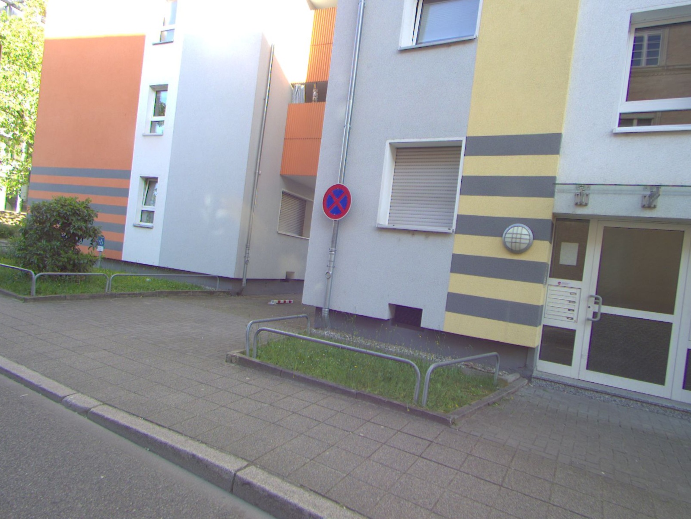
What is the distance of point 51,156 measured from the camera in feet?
50.7

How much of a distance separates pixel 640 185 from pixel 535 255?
4.67 feet

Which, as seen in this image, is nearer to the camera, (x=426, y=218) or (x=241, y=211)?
(x=426, y=218)

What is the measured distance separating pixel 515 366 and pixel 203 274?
925 centimetres

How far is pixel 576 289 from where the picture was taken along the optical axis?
5.89 meters

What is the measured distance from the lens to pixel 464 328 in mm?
6164

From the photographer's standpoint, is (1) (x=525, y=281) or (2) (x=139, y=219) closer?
(1) (x=525, y=281)

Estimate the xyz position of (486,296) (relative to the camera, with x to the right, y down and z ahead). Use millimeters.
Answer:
(2013, 500, 6072)

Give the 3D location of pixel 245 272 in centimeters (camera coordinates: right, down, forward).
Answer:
(-283, 35, 1201)

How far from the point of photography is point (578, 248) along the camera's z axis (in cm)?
598

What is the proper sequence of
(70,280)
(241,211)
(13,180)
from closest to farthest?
(70,280), (241,211), (13,180)

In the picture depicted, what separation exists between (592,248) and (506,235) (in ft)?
3.79

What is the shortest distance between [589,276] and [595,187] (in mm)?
1150

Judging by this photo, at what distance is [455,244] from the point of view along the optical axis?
20.7ft

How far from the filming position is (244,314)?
9.13 metres

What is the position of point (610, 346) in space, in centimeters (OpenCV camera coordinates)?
(351, 111, 567)

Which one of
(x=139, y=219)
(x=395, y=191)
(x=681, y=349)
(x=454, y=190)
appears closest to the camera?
(x=681, y=349)

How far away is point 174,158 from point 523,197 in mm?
10614

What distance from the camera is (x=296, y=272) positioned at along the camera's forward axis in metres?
14.8

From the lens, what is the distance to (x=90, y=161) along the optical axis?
14555mm

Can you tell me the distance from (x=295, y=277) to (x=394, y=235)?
8430 millimetres

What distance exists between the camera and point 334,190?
720 cm

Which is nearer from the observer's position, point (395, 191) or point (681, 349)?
point (681, 349)
